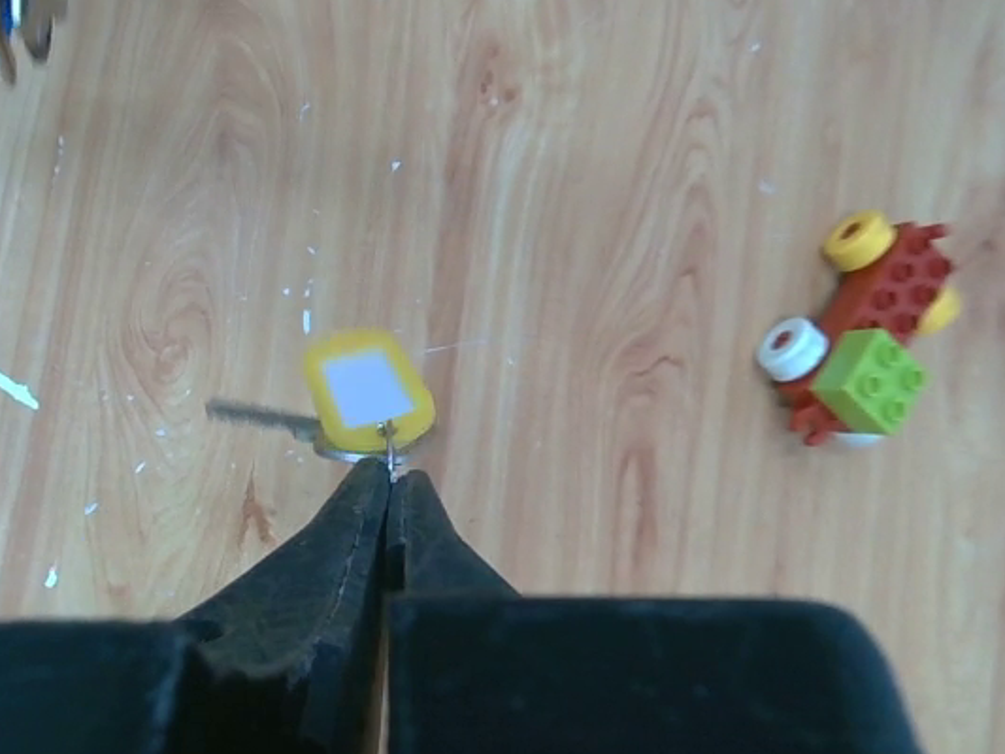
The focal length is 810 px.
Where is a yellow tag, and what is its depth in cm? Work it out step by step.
Location: (368, 389)
Edges: (315, 405), (419, 377)
Size in the image = √((419 - 315)² + (405 - 377)²) = 108 px
Physical size ≈ 2.1 cm
Depth = focal length × physical size / size in the image = 810 × 2.1 / 108 = 15.8 cm
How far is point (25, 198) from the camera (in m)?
0.274
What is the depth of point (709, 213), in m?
0.358
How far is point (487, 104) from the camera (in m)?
0.326
